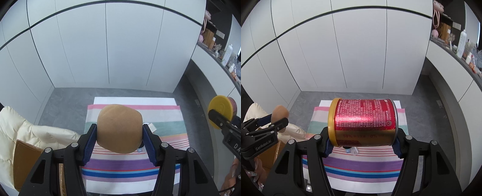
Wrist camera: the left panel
### If you stretched a string from the striped cloth at (135,173) straight to the tan rounded sponge at (119,129), how long would it be? No need to be exact. Spell it out.
Three hundred eighty-four millimetres.

### If you stretched a string from point (81,98) straight to point (135,118), how long would it be? No need to be exact. Spell it out.
One thousand one hundred sixty-two millimetres.

### If you stretched a string from point (179,84) straight to point (184,65), how long would it be? No need to be exact. Spell it out.
Five hundred eighty-seven millimetres.

### If you stretched a string from point (63,99) straight to point (57,42), how long would it be? No need to be exact. Spell it out.
Seven hundred forty-nine millimetres.

### Where along the depth axis is the striped cloth at (135,173), counting from the camera? No need to be exact. Spell it out.
Three hundred thirty-three millimetres.

### How far into the scene is the tan rounded sponge at (119,129), counting from the camera? No need to be exact. Spell it out.
One hundred six millimetres.

### Which would the camera see as farther away: point (81,98) or point (84,29)?
Point (81,98).

### Point (63,99) or point (57,42): which one is farther away from the camera?
Point (63,99).

